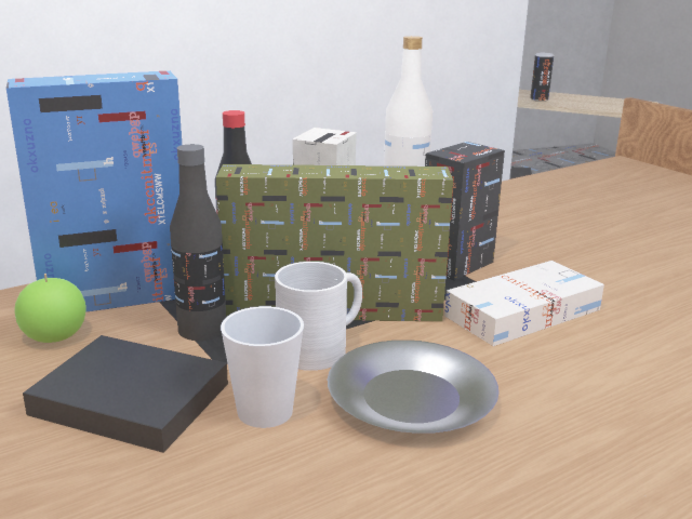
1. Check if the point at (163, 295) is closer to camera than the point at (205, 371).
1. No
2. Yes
1. No
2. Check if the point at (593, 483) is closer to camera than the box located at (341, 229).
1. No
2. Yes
2. Yes
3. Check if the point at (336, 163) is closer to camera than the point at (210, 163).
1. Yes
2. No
1. Yes
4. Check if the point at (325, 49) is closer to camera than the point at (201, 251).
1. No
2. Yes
1. No
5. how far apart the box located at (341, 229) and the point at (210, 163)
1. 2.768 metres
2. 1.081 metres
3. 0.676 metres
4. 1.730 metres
3. 0.676 metres
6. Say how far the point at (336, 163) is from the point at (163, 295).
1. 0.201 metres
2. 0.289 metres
2. 0.289 metres
